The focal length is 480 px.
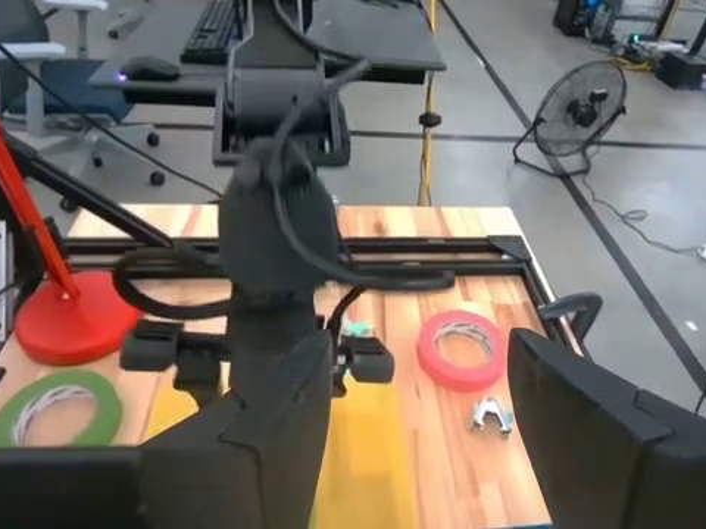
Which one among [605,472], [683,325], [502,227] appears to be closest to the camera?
[605,472]

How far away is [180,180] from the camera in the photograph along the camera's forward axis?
240.1 centimetres

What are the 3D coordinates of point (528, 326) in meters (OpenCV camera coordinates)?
(0.258, 0.092, 0.685)

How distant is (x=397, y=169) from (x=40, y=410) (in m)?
2.245

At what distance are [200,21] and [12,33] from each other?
1044 millimetres

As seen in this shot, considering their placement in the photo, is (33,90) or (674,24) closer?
(33,90)

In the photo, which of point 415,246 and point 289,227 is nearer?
point 289,227

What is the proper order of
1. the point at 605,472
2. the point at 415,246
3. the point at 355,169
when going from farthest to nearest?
the point at 355,169
the point at 415,246
the point at 605,472

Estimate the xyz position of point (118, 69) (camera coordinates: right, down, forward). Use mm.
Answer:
(-512, -428, 1073)

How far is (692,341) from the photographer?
70.77 inches

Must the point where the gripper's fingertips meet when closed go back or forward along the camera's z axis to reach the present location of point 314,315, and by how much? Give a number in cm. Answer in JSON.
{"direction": "forward", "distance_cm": 19.3}

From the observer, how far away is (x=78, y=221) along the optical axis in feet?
2.587

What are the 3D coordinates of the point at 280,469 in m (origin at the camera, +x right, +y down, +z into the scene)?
(-0.010, 0.028, 0.066)

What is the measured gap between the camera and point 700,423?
0.204 ft

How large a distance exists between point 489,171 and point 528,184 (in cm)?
23.4

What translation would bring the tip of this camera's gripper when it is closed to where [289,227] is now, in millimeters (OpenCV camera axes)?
(-48, -38, 134)

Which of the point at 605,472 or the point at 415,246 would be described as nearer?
the point at 605,472

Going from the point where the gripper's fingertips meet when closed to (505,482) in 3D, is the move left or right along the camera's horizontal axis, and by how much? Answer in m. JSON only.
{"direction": "right", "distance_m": 0.152}

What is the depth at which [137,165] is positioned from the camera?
8.042 feet

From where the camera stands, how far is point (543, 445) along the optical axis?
0.087 m

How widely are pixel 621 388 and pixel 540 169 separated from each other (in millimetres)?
2905

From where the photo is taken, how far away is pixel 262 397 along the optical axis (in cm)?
7.1

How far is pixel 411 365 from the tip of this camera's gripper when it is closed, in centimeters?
53.4

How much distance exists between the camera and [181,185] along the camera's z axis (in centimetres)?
235.7

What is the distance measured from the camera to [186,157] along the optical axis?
8.423 ft

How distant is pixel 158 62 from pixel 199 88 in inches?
4.41
